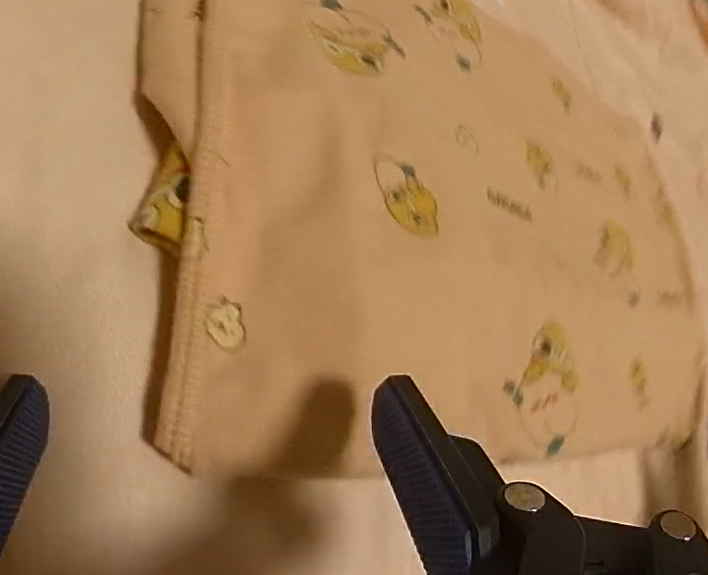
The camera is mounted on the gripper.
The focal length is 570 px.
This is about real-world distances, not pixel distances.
dist the point at (19, 458) to the point at (57, 393)? -> 2.4 centimetres
dist the point at (474, 475) to the point at (21, 81)? -> 13.8 centimetres
dist the point at (126, 17) to the point at (186, 68)? -> 2.9 centimetres
the depth at the point at (57, 393)? -> 10.9 centimetres
Where along the depth axis is the point at (474, 475), counting from the camera? -> 9.1 centimetres
For this photo, is the point at (123, 568) or the point at (186, 68) closer to the camera? -> The point at (123, 568)
